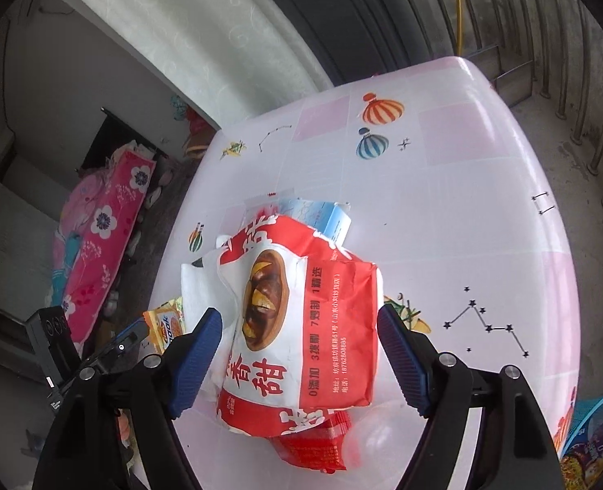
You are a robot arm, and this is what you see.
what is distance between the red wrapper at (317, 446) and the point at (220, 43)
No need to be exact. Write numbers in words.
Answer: eighty centimetres
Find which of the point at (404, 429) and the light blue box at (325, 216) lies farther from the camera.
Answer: the light blue box at (325, 216)
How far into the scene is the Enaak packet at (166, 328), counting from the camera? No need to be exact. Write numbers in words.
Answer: twenty-six centimetres
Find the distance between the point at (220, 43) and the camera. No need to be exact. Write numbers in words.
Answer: forty-nine centimetres
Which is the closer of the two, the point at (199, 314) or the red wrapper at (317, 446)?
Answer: the red wrapper at (317, 446)
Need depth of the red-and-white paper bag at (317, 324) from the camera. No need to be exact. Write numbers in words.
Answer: sixteen centimetres
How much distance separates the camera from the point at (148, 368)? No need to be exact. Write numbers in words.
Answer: seven centimetres
